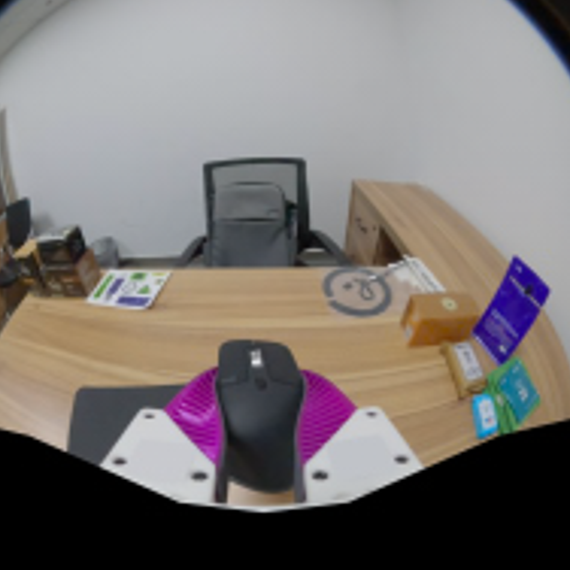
<question>Would the surface at (x=171, y=265) be more than 93 cm from the camera in this shot?
A) No
B) Yes</question>
<answer>B</answer>
<question>For my depth test, please say which of the surface at (x=425, y=335) and the surface at (x=125, y=228) is the farther object.
A) the surface at (x=425, y=335)
B) the surface at (x=125, y=228)</question>
<answer>B</answer>
<question>The surface at (x=168, y=183) nearer to the lens than the surface at (x=368, y=238)?
A) No
B) Yes</question>
<answer>A</answer>
<question>Does the surface at (x=247, y=292) lie beyond 80 cm of the camera?
A) No
B) Yes</question>
<answer>A</answer>
<question>The surface at (x=425, y=335) from the surface at (x=368, y=238), distance?
A) 73 cm
B) 38 cm
C) 139 cm</question>
<answer>A</answer>
<question>what is distance of the surface at (x=365, y=192) to the camera
A) 590 cm
B) 195 cm
C) 340 cm
D) 112 cm</question>
<answer>D</answer>
<question>Kindly provide the distance between the surface at (x=365, y=192) and the surface at (x=168, y=183).
A) 422 cm
B) 788 cm
C) 227 cm
D) 121 cm</question>
<answer>D</answer>
